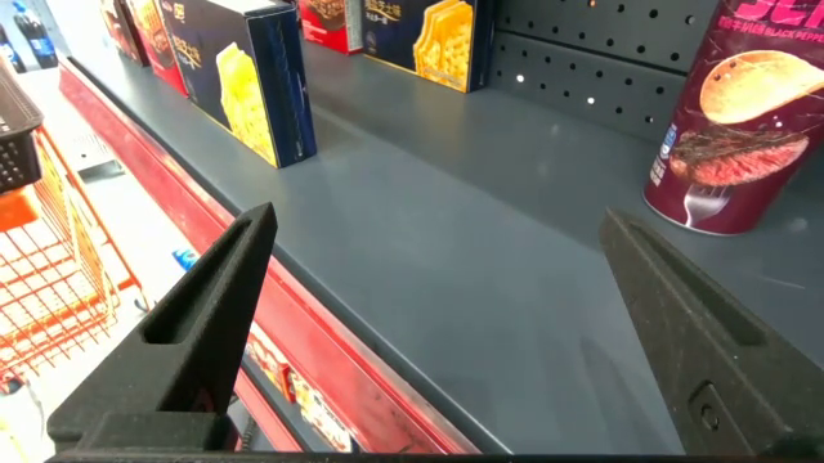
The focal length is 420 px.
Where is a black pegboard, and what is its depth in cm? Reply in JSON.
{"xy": [616, 91], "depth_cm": 37.1}
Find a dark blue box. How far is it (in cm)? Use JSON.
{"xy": [236, 40], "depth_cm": 26.7}
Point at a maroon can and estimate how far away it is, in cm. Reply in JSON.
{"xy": [744, 133], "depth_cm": 24.2}
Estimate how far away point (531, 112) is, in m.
0.408
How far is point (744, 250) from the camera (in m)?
0.270
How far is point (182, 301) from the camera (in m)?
0.088
